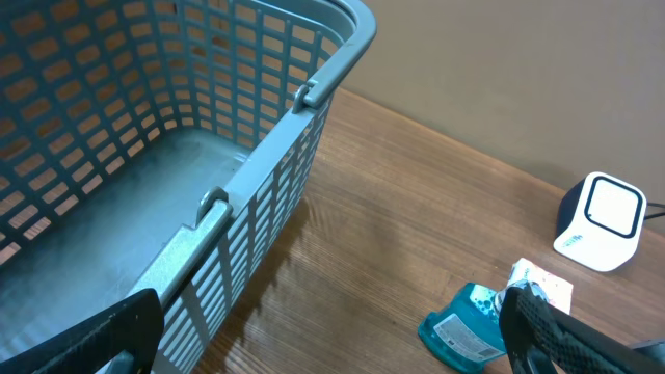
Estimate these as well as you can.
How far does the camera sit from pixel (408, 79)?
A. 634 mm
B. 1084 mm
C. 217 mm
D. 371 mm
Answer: A
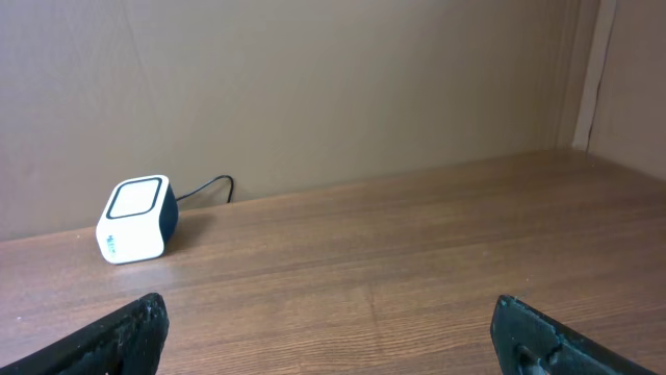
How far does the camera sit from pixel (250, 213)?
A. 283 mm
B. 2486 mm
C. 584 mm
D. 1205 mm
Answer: C
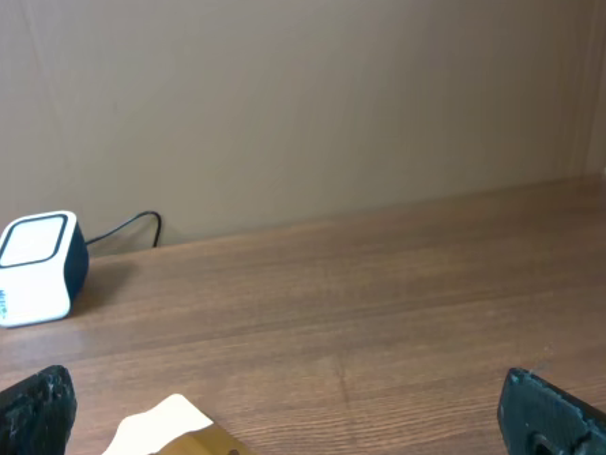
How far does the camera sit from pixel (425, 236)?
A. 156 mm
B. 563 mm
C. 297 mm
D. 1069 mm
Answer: B
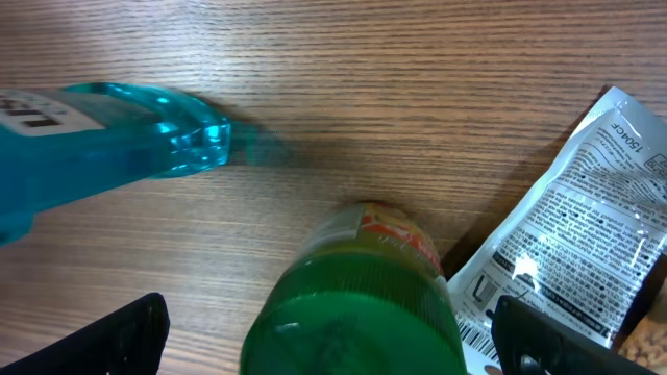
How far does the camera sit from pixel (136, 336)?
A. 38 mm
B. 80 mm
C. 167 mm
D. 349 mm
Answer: B
